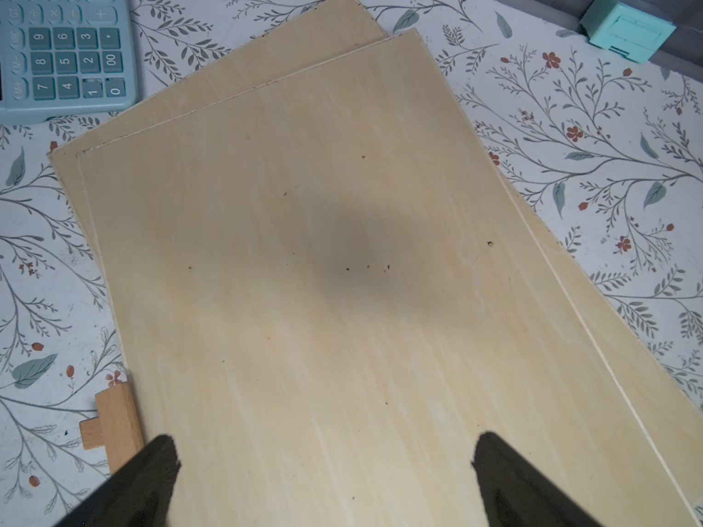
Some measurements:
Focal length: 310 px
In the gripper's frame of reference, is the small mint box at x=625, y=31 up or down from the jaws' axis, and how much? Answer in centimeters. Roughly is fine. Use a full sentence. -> The up/down move of the end effector in its own frame that lines it up with the small mint box at x=625, y=31 is 15cm up.
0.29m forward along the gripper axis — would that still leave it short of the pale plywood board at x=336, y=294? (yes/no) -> no
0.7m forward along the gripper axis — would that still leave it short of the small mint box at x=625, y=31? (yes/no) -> no
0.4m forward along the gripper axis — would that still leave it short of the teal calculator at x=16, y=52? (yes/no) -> no
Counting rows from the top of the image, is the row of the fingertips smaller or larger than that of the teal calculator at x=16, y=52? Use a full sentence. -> The row number is larger for the fingertips.
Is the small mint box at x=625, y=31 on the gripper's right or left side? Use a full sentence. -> Relative to my fingers, the small mint box at x=625, y=31 is on my right.
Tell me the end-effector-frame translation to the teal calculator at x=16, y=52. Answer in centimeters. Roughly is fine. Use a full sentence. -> Using the gripper's own axes, the move from the fingertips to the teal calculator at x=16, y=52 is 25cm to the left, 13cm up and 24cm forward.
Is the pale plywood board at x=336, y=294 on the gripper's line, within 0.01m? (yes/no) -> no
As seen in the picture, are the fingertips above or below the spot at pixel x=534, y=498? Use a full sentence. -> In the picture, the fingertips are above the spot at pixel x=534, y=498.
